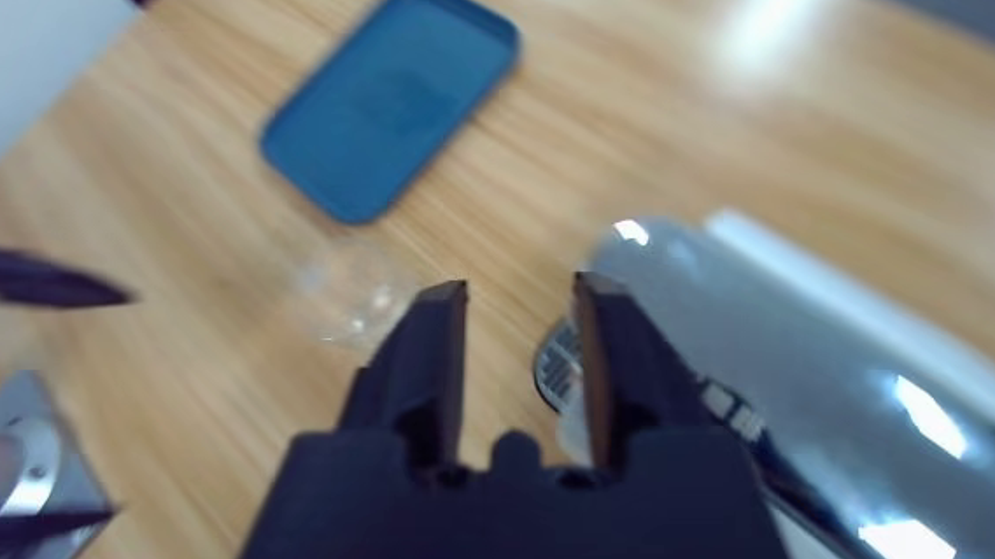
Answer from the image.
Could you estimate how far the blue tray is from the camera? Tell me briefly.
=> 470 mm.
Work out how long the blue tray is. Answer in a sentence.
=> I make the blue tray about 233 mm.
